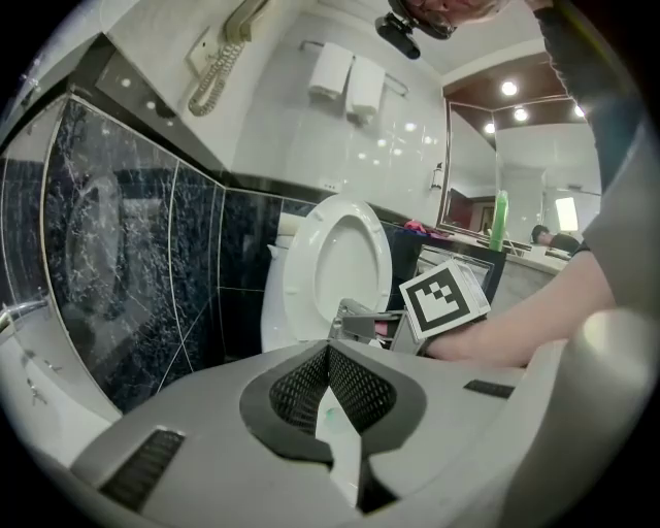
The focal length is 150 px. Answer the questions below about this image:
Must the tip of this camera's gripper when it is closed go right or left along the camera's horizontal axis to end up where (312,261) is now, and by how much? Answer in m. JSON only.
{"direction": "left", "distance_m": 0.043}

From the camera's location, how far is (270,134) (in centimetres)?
48.8

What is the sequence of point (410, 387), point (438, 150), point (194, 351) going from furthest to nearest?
point (438, 150) > point (194, 351) > point (410, 387)

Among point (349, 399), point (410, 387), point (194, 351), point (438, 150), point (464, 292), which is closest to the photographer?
point (410, 387)

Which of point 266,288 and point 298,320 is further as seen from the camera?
point 266,288

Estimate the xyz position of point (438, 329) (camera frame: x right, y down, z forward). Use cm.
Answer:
(10.8, 6.5, 12.5)

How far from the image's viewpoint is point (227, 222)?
53.2 centimetres

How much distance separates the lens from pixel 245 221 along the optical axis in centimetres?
55.5

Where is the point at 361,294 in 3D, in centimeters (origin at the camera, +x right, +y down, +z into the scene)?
(11.3, 10.5, 49.7)

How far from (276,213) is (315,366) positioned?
594 mm

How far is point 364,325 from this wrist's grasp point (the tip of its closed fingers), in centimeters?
11.5

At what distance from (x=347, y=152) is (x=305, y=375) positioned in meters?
0.77

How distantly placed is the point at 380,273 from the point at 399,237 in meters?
0.39

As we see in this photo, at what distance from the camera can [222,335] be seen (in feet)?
2.09

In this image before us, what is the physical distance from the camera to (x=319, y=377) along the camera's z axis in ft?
0.29

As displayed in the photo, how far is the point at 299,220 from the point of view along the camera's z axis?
1.889 feet

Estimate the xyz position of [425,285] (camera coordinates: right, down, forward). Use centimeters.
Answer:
(10.4, 2.4, 14.9)

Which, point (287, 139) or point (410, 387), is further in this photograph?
point (287, 139)

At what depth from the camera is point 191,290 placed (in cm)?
33.5

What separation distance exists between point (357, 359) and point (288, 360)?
1.55 inches

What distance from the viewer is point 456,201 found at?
82.6 cm

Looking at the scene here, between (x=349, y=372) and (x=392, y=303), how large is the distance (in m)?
0.97

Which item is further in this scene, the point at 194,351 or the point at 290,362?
the point at 194,351

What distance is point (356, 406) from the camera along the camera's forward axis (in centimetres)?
7.0

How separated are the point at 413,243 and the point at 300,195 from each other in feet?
1.81

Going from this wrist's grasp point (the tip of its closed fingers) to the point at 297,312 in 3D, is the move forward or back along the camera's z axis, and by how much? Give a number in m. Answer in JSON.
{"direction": "forward", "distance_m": 0.283}

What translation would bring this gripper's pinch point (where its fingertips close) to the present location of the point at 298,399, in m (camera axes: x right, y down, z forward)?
(-0.024, 0.023, -0.040)
